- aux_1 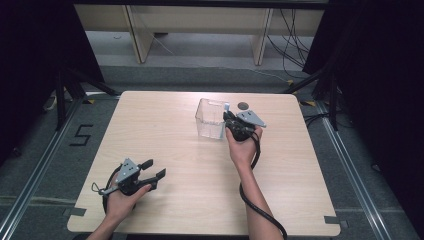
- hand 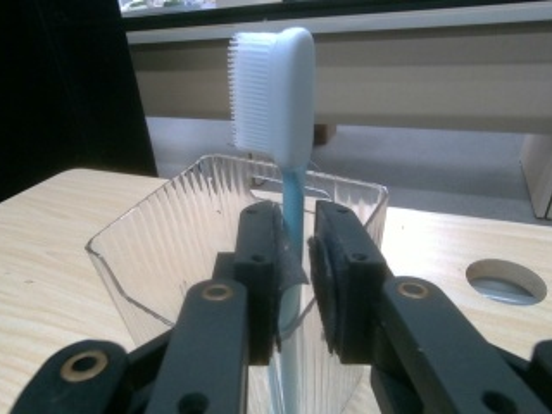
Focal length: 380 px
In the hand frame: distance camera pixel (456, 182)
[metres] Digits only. 1.698
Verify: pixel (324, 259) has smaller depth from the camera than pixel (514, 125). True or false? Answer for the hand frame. True
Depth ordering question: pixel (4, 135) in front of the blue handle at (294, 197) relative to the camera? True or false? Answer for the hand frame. False
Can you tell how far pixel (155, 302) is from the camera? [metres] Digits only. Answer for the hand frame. 0.203
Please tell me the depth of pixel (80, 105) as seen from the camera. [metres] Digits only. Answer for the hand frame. 1.279
